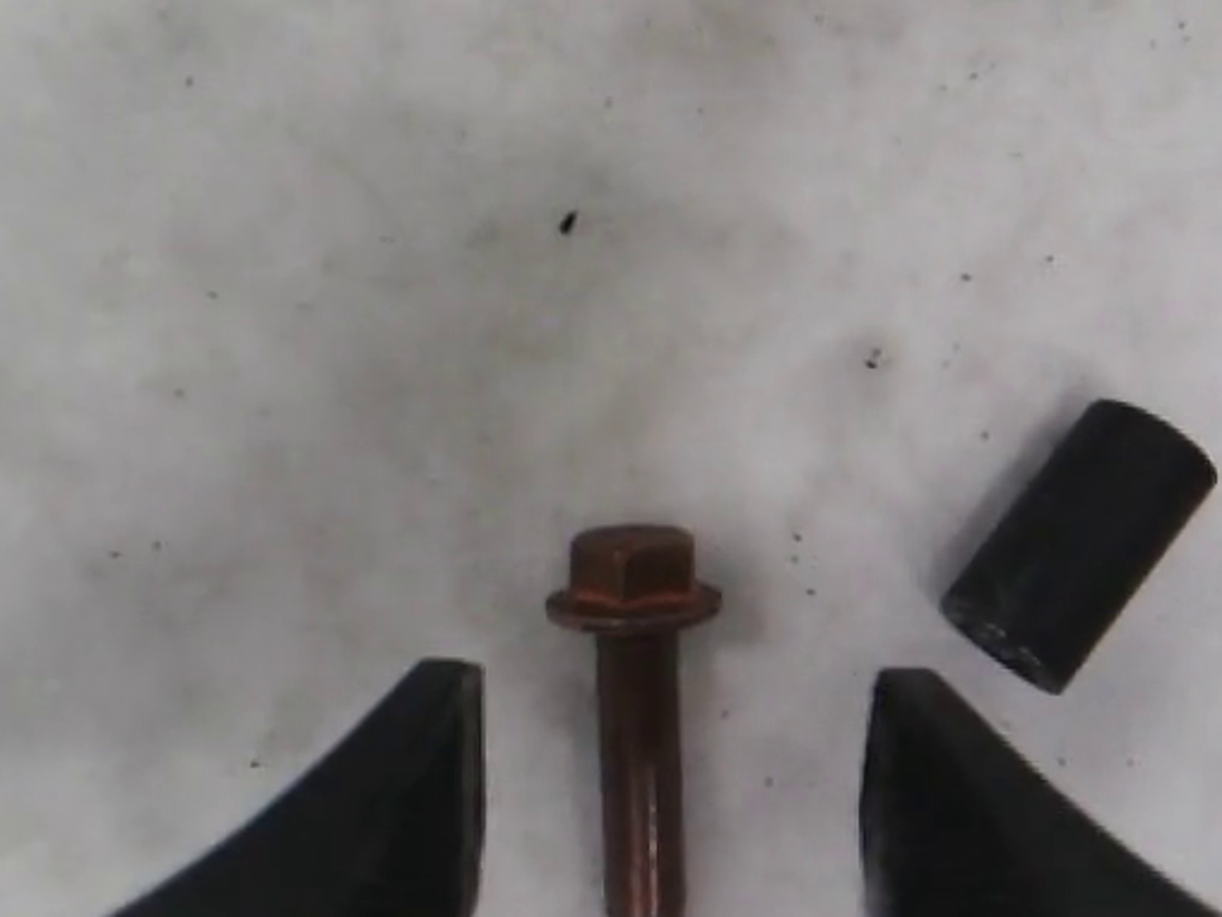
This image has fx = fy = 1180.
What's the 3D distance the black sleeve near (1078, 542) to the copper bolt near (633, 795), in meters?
0.061 meters

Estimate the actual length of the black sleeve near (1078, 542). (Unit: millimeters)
36 millimeters

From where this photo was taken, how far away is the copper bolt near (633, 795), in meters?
0.139 meters

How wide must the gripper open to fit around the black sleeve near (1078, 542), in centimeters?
1.7 centimeters

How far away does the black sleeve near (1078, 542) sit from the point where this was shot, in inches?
5.6 inches

